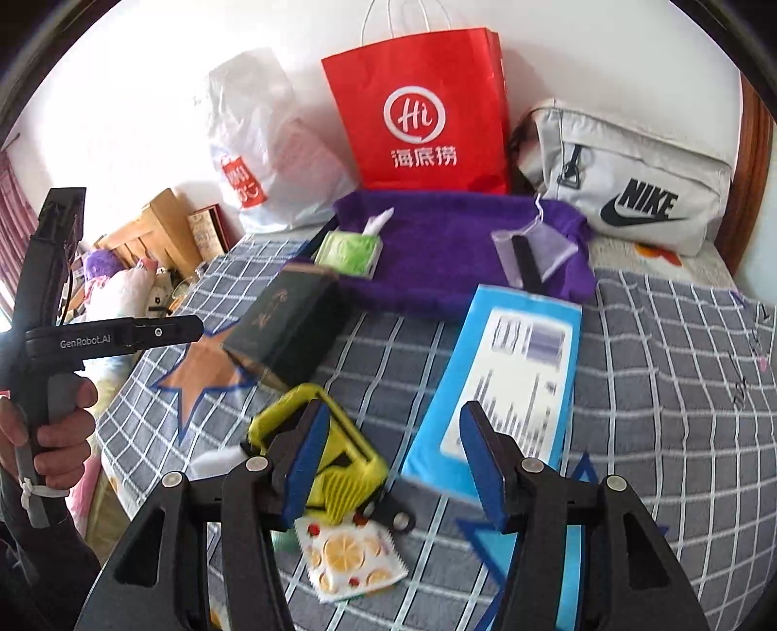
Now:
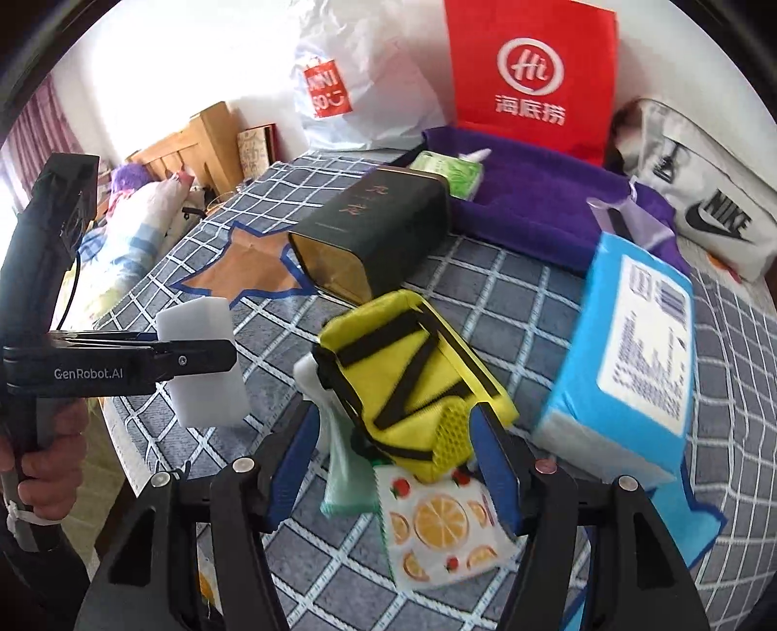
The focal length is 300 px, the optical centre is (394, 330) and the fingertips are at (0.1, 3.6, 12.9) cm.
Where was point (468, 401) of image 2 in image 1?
[347, 468]
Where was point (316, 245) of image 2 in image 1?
[240, 356]
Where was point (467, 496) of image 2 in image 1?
[364, 534]
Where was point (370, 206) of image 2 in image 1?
[273, 314]
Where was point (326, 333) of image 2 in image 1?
[251, 429]
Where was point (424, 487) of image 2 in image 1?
[330, 528]
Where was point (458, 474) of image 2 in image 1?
[358, 518]
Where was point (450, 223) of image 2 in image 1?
[350, 305]
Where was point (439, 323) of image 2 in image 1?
[331, 407]
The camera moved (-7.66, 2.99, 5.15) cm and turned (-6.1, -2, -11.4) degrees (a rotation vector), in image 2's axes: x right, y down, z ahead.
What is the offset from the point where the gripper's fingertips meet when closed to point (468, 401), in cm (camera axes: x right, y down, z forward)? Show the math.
Match in image 1: (347, 468)
Lens distortion: too large to triangulate
Estimated depth ≈ 14.4 cm
Right of the camera ≈ 3.7 cm
Down from the camera ≈ 3.6 cm
Offset = (right, down, depth) - fingertips = (3.7, 3.6, 14.4) - (0.1, 3.6, 12.9) = (3.6, 0.0, 1.5) cm
Would closing now pinch that exact spot? maybe
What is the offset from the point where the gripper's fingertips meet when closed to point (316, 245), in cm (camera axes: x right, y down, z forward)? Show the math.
Match in image 1: (240, 356)
Lens distortion: too large to triangulate
Estimated depth ≈ 20.0 cm
Right of the camera ≈ -5.5 cm
Down from the camera ≈ -6.0 cm
Offset = (right, down, depth) - fingertips = (-5.5, -6.0, 20.0) - (0.1, 3.6, 12.9) = (-5.6, -9.6, 7.1) cm
Would closing now pinch that exact spot? no
